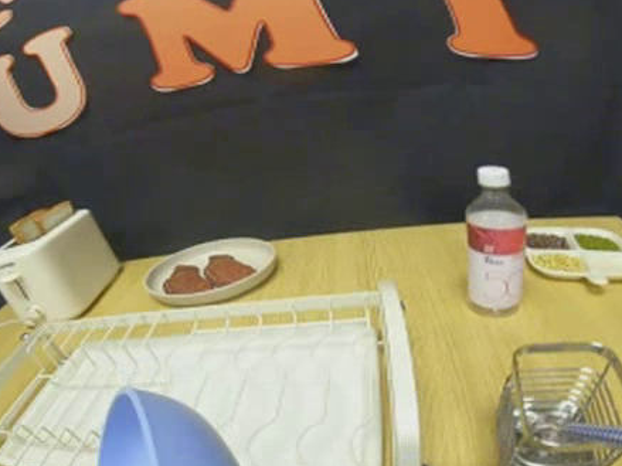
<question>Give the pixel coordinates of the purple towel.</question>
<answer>I can't spot any purple towel.</answer>
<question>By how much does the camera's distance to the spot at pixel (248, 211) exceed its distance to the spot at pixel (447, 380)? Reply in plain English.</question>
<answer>In this image, the spot at pixel (248, 211) is behind the spot at pixel (447, 380) by roughly 15.7 inches.</answer>
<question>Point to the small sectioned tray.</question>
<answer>(584, 254)</answer>
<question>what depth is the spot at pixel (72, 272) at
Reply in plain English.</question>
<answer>The range from the camera to the spot at pixel (72, 272) is 24.1 inches.</answer>
